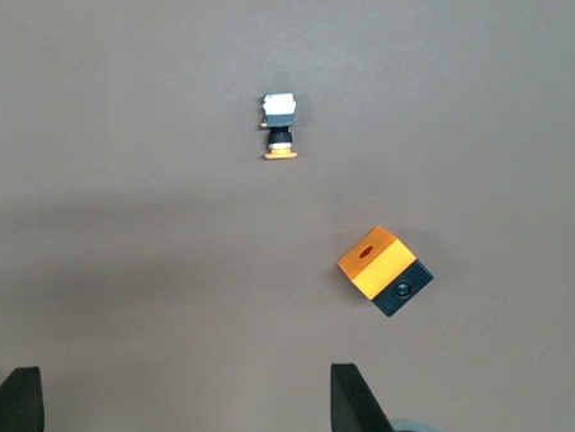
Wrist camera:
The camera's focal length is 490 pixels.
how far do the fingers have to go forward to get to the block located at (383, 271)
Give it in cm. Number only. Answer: 38.8
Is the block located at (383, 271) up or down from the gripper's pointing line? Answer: down
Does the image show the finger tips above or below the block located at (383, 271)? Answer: below
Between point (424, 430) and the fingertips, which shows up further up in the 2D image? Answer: the fingertips
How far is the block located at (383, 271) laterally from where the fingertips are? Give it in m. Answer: 0.203 to the right
